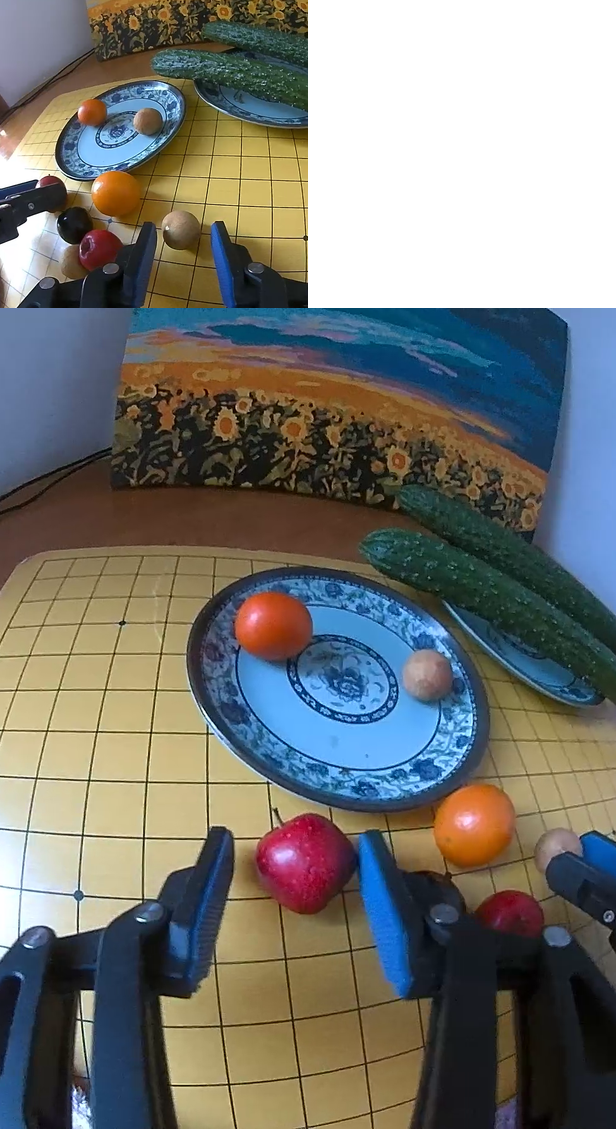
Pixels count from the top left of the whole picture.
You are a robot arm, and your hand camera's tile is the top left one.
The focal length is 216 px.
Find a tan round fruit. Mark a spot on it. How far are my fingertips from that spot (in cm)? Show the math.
Where the fingertips would meet: at (186, 231), depth ≈ 12.9 cm
Tan round fruit: at (148, 120), depth ≈ 18.6 cm
Ahead = object depth - fingertip depth = 18.6 - 12.9 = 5.7 cm
Right of the fingertips ≈ -3.3 cm
Down from the fingertips ≈ -8.2 cm
Straight-line distance = sqrt(ahead^2 + right^2 + down^2) = sqrt(5.7^2 + (-3.3)^2 + (-8.2)^2) = 10.5 cm
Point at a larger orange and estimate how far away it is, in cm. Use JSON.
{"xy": [116, 193], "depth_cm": 14.0}
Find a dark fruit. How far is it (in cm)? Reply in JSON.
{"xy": [75, 224], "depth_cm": 13.7}
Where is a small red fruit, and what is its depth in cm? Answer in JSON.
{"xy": [98, 248], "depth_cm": 11.6}
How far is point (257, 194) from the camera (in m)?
0.149
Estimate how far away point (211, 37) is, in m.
0.257
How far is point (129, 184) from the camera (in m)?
0.145
